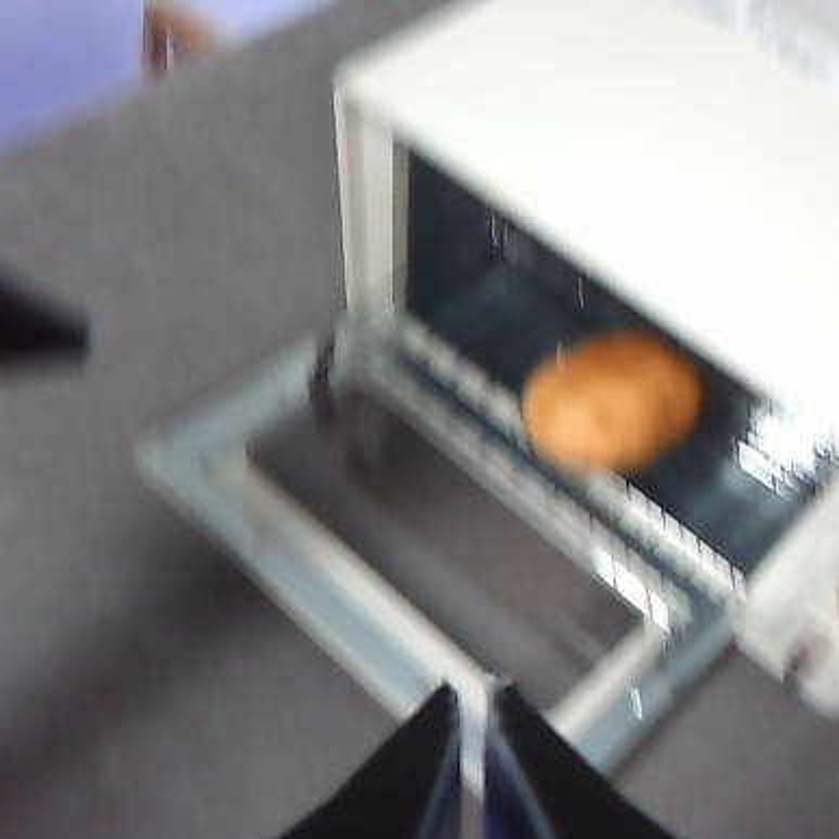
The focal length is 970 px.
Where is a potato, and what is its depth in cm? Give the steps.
Position in the image: (610, 397)
Edge pixels: (529, 439), (694, 368)
Size in pixels = √((694 − 529)² + (439 − 368)²) = 180 px
Real size ≈ 9.5 cm
Distance = focal length × real size ÷ size in pixels = 970 × 9.5 ÷ 180 = 51.2 cm
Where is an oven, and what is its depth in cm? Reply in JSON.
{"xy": [796, 261], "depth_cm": 39.1}
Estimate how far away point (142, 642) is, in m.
0.51
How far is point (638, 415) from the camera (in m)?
0.50
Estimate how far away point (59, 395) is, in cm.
58.2
